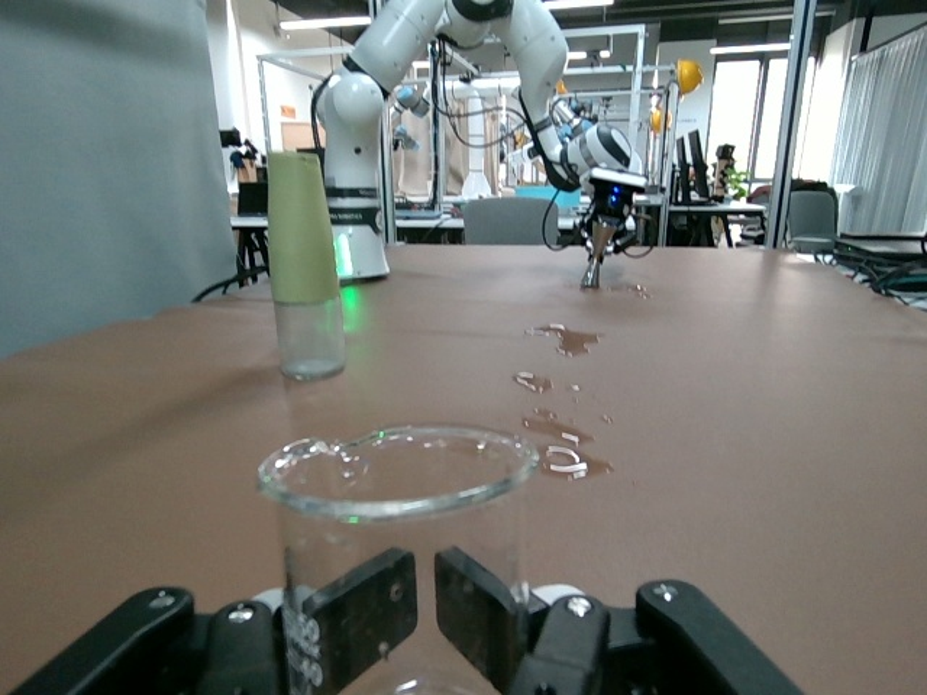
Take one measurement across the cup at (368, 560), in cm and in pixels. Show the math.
True span ≈ 4.3 cm
Endpoints: (284, 560), (520, 560)
Apparent span = 520 − 284 = 236 px
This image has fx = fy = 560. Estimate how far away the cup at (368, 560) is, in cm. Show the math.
Depth = focal length × true span / apparent span = 560 × 4.3 / 236 = 10.2 cm
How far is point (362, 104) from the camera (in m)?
1.052
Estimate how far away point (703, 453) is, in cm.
44.0
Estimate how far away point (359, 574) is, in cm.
9.5
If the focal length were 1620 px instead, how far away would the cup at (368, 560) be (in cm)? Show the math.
Depth = focal length × true span / apparent span = 1620 × 4.3 / 236 = 29.5 cm
